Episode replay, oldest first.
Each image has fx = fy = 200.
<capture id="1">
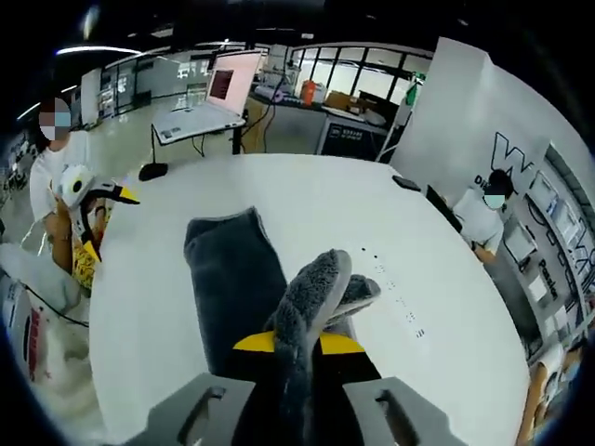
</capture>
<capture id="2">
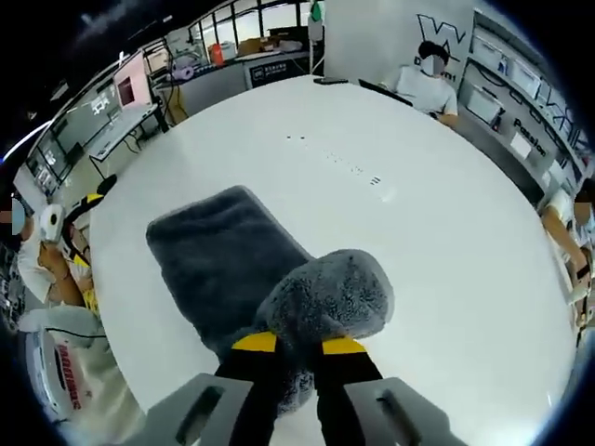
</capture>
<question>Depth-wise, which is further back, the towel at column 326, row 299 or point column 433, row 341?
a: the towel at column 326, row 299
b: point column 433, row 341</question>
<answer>b: point column 433, row 341</answer>
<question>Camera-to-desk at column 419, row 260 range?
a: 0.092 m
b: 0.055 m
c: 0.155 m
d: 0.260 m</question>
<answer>d: 0.260 m</answer>
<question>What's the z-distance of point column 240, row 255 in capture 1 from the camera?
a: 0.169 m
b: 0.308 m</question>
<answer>b: 0.308 m</answer>
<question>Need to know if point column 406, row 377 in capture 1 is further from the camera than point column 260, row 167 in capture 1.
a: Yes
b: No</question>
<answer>b: No</answer>
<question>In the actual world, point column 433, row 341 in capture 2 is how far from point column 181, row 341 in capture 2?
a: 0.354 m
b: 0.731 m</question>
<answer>a: 0.354 m</answer>
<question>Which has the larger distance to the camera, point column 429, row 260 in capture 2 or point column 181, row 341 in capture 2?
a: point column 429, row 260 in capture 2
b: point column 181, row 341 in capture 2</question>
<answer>a: point column 429, row 260 in capture 2</answer>
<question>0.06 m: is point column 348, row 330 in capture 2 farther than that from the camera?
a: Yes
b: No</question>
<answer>a: Yes</answer>
